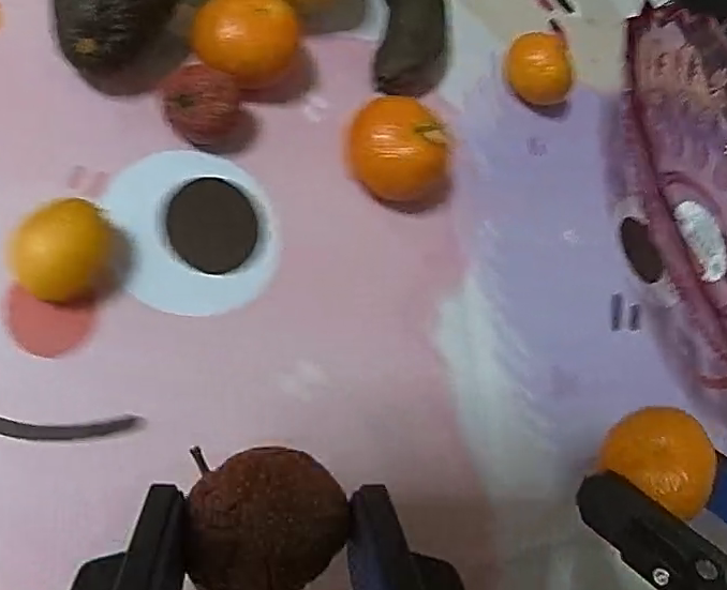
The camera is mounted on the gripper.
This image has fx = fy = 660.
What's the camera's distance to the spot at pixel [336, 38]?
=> Approx. 31.0 cm.
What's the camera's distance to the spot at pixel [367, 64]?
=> Approx. 31.3 cm.
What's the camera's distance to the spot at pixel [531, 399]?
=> Approx. 28.9 cm.
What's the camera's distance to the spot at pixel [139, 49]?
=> Approx. 23.3 cm.
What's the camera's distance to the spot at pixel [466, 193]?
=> Approx. 31.1 cm.
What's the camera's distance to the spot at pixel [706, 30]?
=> Approx. 37.9 cm.
